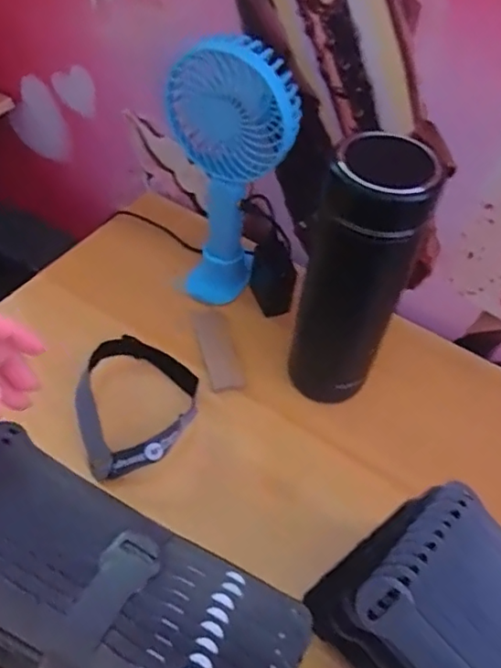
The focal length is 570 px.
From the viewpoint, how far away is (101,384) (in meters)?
0.47

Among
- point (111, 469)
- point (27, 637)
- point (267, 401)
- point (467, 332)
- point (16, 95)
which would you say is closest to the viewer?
point (27, 637)

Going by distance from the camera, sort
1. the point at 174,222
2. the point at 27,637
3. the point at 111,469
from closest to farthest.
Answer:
the point at 27,637
the point at 111,469
the point at 174,222

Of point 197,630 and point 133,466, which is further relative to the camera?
point 133,466

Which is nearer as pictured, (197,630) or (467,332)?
(197,630)

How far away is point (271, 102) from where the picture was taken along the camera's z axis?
419 millimetres

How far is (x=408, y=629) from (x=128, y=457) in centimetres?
22.1

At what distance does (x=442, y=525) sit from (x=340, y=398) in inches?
7.43

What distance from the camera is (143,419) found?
1.576 ft

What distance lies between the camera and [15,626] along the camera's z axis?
0.850 feet

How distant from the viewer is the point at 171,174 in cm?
63.4

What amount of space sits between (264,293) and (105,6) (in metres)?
0.31

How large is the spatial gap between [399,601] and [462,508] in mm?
61

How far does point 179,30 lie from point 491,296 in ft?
1.19

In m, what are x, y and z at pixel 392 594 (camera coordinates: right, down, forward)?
(0.069, 0.127, 0.274)

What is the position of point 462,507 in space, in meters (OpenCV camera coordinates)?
(0.111, 0.091, 0.299)

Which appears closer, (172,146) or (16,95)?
(172,146)

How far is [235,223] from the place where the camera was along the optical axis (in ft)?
1.68

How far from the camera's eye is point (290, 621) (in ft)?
0.89

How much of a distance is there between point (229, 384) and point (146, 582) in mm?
215

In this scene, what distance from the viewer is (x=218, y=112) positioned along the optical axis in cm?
44.3

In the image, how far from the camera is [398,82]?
442 millimetres

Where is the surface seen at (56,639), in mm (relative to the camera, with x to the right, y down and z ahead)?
(-92, 144, 259)
